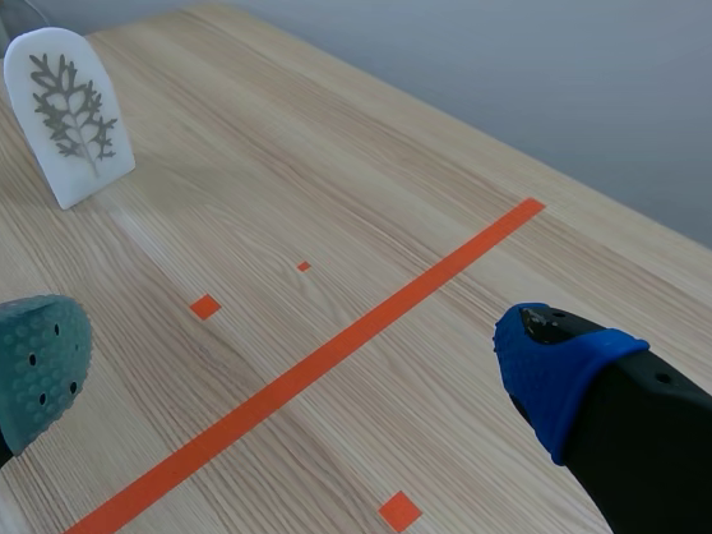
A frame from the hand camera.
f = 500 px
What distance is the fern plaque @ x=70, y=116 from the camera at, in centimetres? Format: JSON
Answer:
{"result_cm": 44.1}
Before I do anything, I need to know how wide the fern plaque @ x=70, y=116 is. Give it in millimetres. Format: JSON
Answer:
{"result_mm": 89}
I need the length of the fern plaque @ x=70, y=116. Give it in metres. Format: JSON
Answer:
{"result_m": 0.143}
